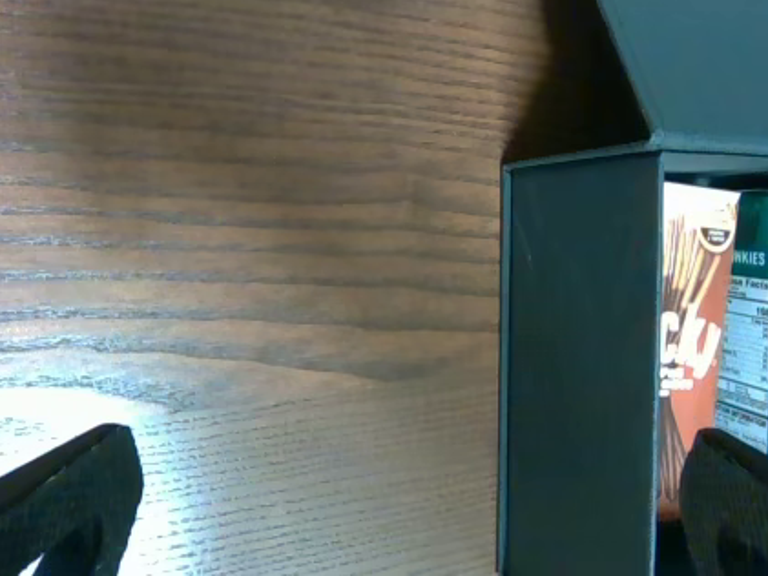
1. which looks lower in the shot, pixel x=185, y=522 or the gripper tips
pixel x=185, y=522
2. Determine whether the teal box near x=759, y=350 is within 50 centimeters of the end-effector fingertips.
yes
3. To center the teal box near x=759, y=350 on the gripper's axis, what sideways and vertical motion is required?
right 15.7 centimeters; down 8.3 centimeters
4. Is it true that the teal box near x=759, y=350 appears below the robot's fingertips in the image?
no
